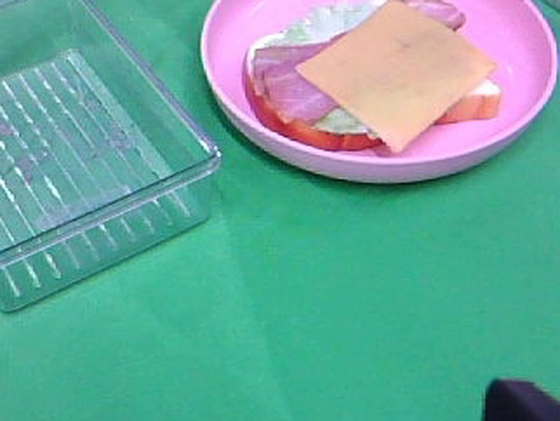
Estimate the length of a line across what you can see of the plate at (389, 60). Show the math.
True span ≈ 21.0 cm
Endpoints: (202, 60), (557, 60)
Apparent span = 557 − 202 = 355 px
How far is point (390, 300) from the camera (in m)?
0.433
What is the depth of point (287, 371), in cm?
40.8
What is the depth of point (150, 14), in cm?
58.9
